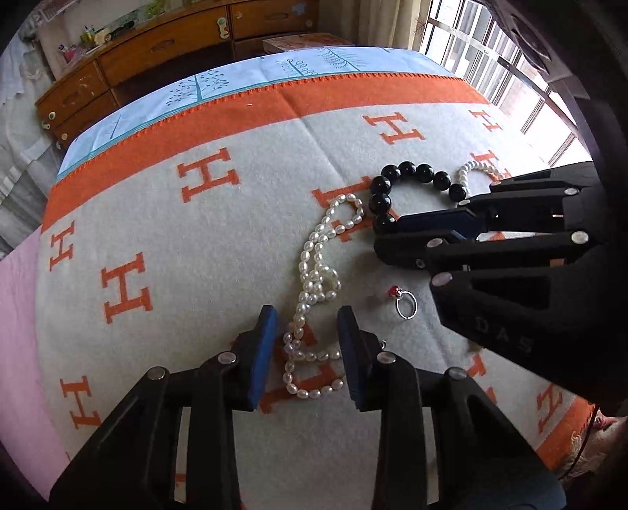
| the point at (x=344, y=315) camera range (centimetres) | 11 |
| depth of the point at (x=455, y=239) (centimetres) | 9 |
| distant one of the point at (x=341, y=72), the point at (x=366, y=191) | point at (x=341, y=72) |
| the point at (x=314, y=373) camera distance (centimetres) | 11 |
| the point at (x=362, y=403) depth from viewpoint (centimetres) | 6 |
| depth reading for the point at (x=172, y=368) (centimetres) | 11 |
